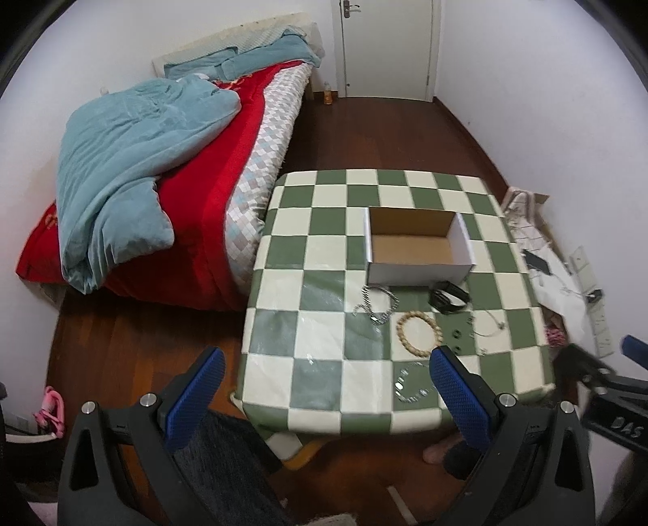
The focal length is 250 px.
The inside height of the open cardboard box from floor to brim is 6.9 cm.
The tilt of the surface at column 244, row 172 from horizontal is 34 degrees.
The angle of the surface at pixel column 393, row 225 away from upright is 4 degrees.
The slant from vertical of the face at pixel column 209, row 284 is 18 degrees.
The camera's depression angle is 56 degrees.
